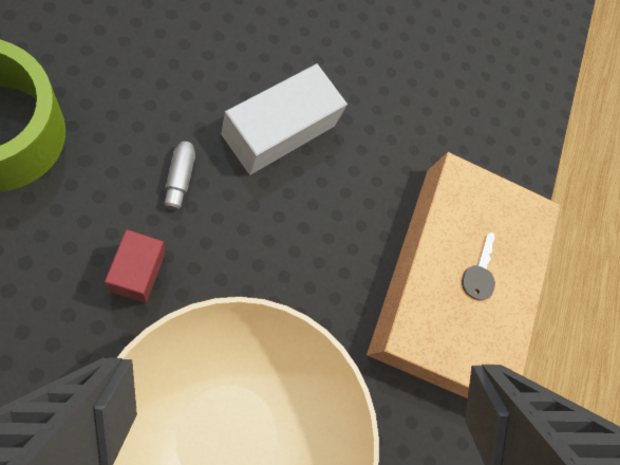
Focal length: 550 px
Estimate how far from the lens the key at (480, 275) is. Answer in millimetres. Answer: It's roughly 411 millimetres from the lens.
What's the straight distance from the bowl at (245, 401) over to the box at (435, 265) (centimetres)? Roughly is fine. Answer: Looks like 17 centimetres.
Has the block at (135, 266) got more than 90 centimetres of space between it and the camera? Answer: No.
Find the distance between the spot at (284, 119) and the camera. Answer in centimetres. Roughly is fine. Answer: It's about 41 centimetres away.
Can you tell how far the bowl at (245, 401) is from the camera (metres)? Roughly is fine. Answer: Maybe 0.38 metres.
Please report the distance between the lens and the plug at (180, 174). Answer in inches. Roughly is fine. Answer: I'd say 16 inches.
